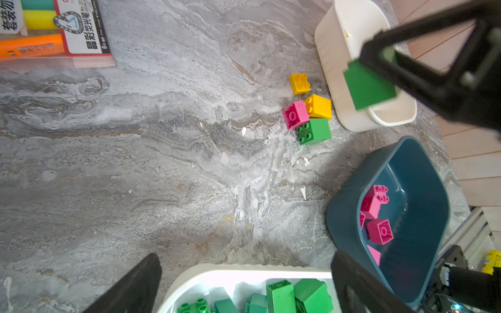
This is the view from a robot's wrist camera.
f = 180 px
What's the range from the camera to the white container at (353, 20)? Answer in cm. About 37.8 cm from the camera.
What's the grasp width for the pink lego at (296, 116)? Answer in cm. roughly 3.6 cm
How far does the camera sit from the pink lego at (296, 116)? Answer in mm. Its depth is about 273 mm.
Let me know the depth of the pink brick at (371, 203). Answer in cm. 28.6 cm, roughly.
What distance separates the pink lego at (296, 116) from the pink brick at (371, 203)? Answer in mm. It's about 182 mm.
